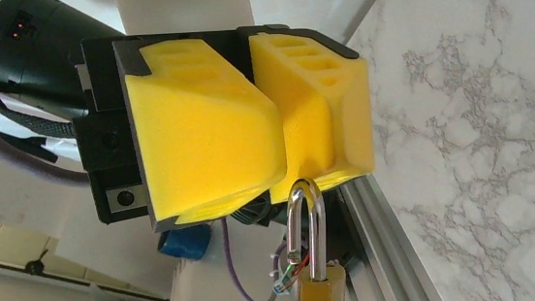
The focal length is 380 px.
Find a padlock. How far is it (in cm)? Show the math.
Location: (322, 284)
Edge pixels: (298, 285), (345, 278)
Span in the image = sqrt((345 - 298)**2 + (285 - 278)**2) = 48 px
Physical span ~ 1.1 cm
Distance = focal length * physical span / span in the image = 380 * 1.1 / 48 = 8.7 cm
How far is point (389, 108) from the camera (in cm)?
43.1
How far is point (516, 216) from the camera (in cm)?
25.8
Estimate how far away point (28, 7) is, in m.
0.175
